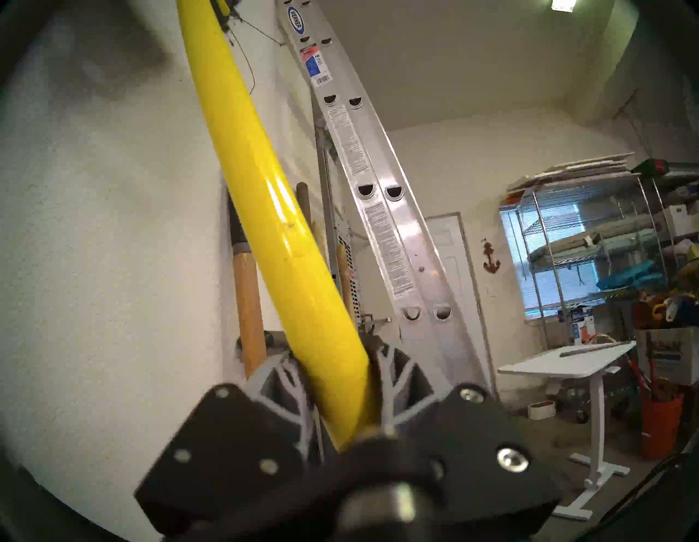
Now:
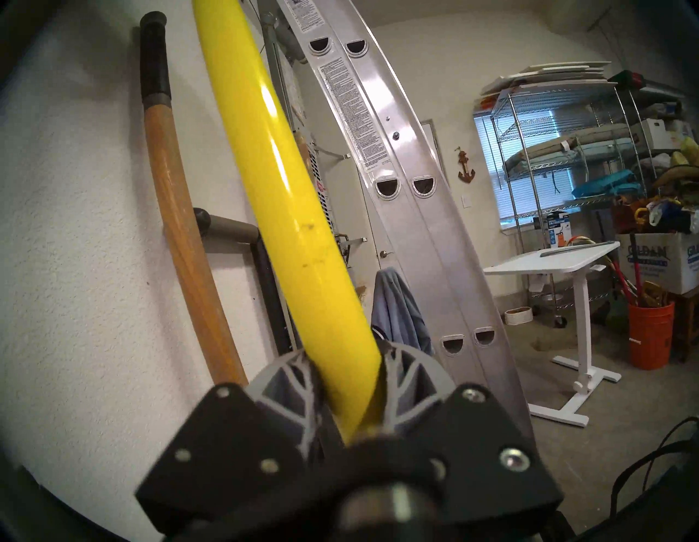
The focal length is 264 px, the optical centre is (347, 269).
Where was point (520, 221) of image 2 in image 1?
[545, 312]
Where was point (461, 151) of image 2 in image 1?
[487, 242]
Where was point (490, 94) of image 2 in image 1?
[516, 190]
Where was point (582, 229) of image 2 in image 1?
[605, 322]
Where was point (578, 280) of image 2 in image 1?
[593, 382]
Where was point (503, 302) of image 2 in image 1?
[525, 395]
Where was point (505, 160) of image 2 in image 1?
[529, 252]
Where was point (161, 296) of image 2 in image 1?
hidden
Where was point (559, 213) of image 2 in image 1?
[583, 307]
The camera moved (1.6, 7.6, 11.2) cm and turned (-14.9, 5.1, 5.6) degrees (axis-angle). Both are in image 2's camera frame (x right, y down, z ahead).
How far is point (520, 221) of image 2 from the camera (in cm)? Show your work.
In image 1: (545, 312)
Lens distortion: too large to triangulate
Depth by eye: about 260.3 cm
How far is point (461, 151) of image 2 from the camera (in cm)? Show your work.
In image 1: (487, 242)
Lens distortion: small
Without the rotation = (487, 242) rotated by (14.9, -5.1, -5.6) degrees = (460, 159)
Parallax in y = 159 - 151 = 8 px, too small to triangulate
Depth by eye: about 263.4 cm
